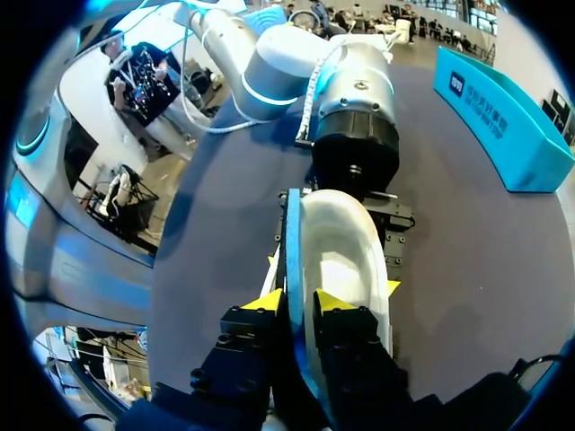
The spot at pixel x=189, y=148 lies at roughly 136.5 centimeters from the camera.
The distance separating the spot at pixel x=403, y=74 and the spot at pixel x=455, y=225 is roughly 51.8 centimeters.
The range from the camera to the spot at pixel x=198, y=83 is 240.6 centimeters.
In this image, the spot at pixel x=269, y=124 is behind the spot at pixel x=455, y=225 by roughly 17.3 centimeters.
